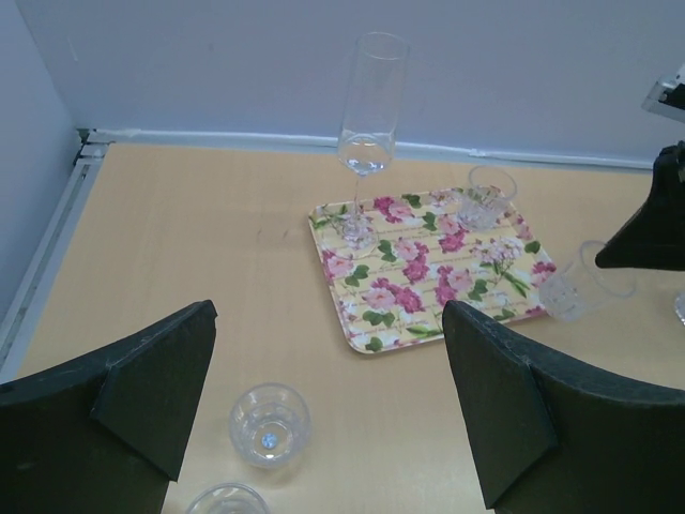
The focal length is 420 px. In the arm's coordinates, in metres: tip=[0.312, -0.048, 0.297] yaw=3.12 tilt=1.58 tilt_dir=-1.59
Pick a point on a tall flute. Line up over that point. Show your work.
Tall flute: pixel (366, 127)
Spot straight below the gripper: (300, 484)
Error right in the image ≈ 0.037 m
Error up in the image ≈ 0.268 m
Image right, in the arm's axes = (cos(yaw), sin(yaw)) = (cos(3.12), sin(3.12)) = (-1.000, 0.022)
Image up, in the arm's axes = (-sin(yaw), cos(yaw)) = (-0.022, -1.000)
Move = error right × image right + error up × image up = 0.037 × (-1.000, 0.022) + 0.268 × (-0.022, -1.000) = (-0.043, -0.267) m
New position = tip + move = (0.312, -0.048) + (-0.043, -0.267) = (0.269, -0.315) m
Length of the move = √((-0.043)² + (-0.267)²) = 0.270 m
Lined up before the move (within 0.02 m)? 0.270 ≥ 0.02, so no
